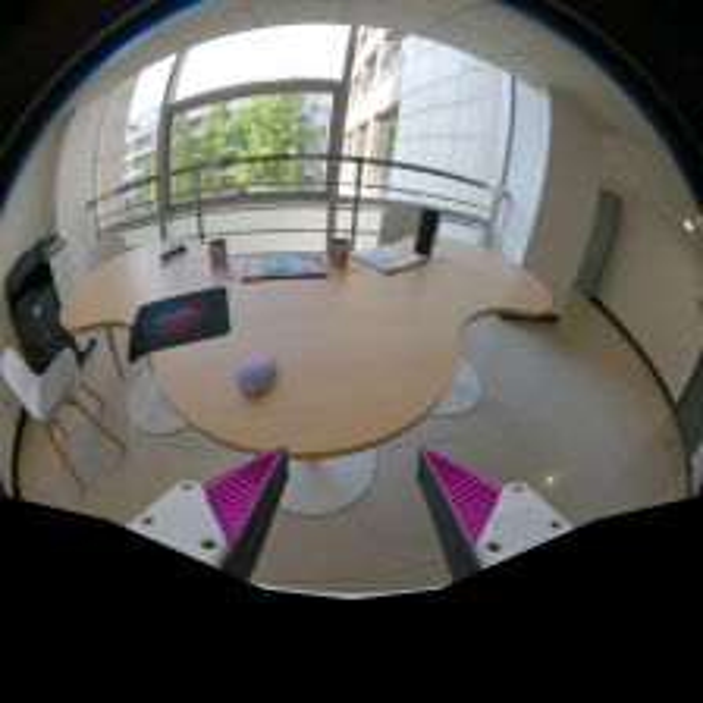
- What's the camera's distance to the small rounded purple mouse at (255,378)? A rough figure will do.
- 46 cm
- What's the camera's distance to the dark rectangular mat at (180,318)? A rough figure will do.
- 61 cm
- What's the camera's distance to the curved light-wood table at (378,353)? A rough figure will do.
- 58 cm
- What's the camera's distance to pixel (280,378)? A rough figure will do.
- 50 cm
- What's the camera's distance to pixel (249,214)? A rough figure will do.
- 195 cm
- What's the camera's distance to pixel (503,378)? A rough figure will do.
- 165 cm
